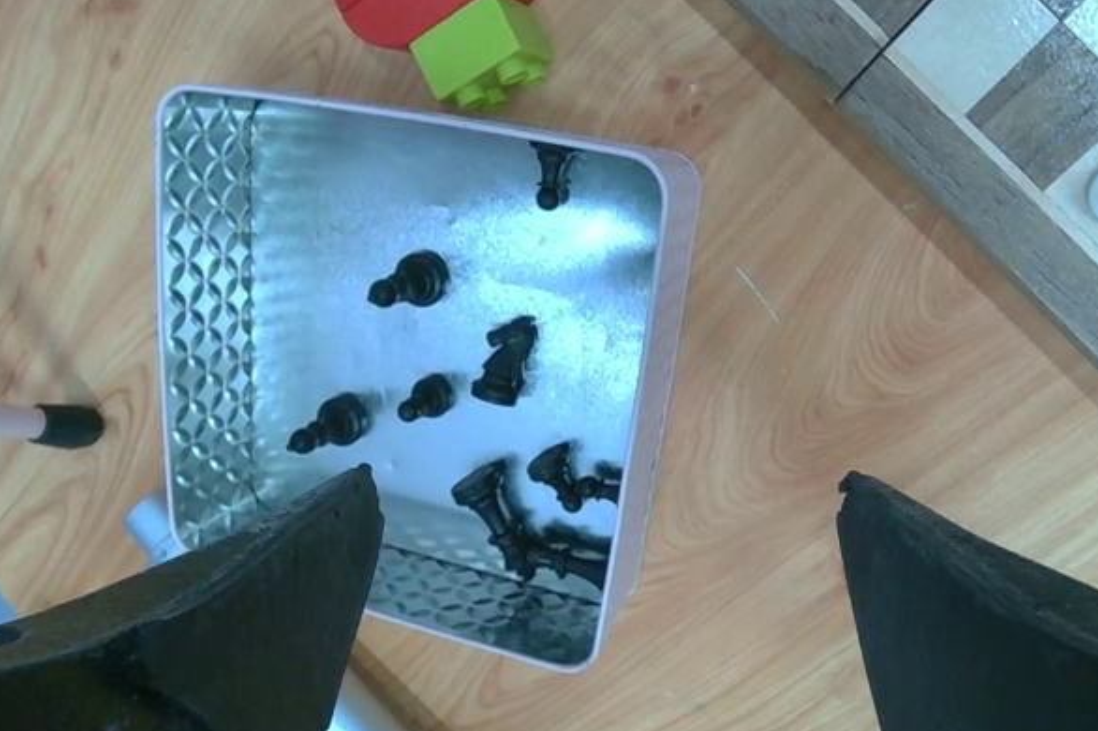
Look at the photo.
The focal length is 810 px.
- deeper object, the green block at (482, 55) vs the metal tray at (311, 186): metal tray
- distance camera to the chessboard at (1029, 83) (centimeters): 21.1
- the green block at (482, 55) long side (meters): 0.039
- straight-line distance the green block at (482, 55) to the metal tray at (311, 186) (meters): 0.096
